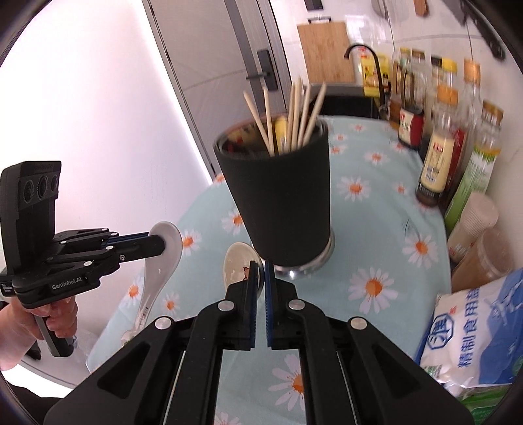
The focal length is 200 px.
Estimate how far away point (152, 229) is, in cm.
15.7
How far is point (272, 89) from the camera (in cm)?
104.2
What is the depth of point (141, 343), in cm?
5.1
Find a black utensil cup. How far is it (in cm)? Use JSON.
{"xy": [280, 194], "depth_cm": 16.0}
